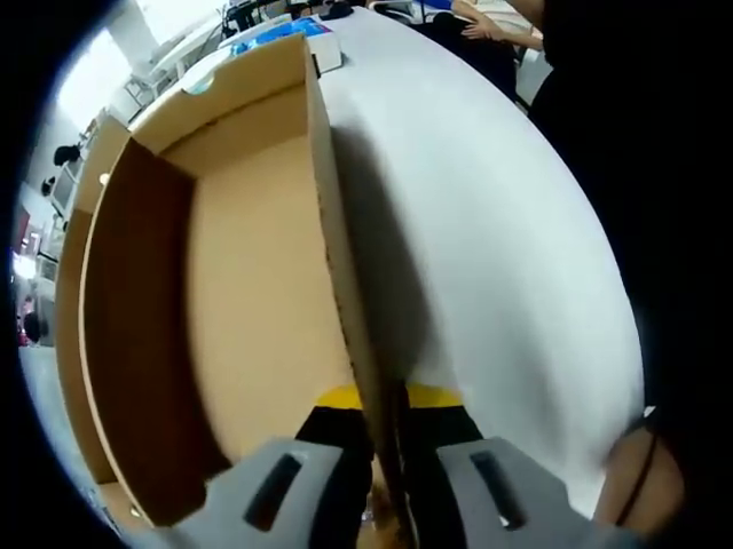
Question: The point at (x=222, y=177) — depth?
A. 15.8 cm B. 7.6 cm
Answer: A

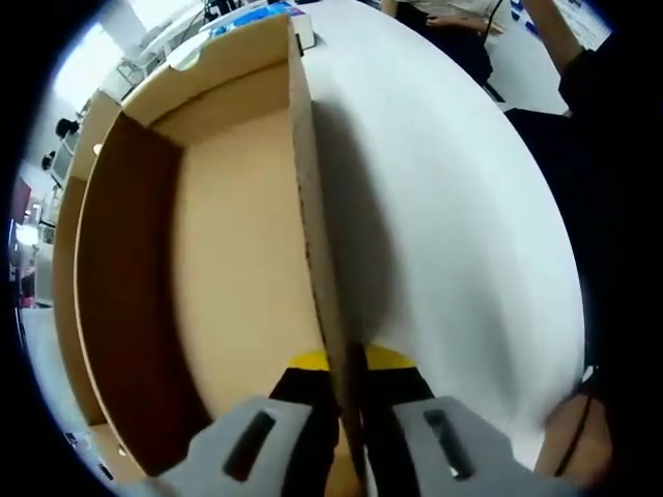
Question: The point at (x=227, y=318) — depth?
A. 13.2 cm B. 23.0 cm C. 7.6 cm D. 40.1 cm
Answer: A

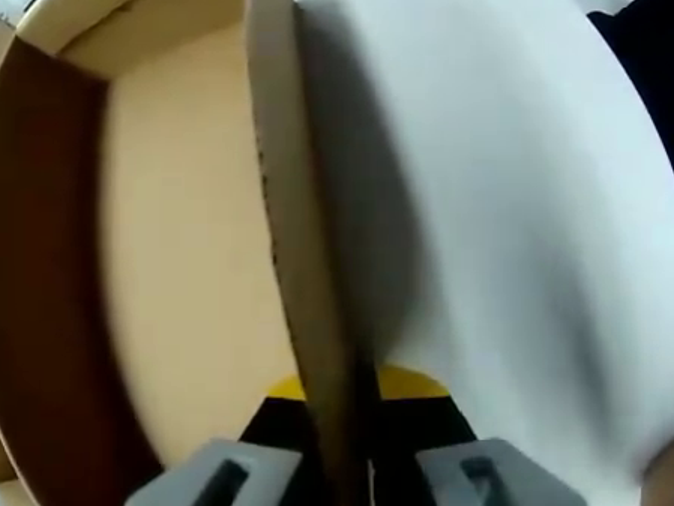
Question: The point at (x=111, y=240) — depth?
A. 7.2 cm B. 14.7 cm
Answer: B

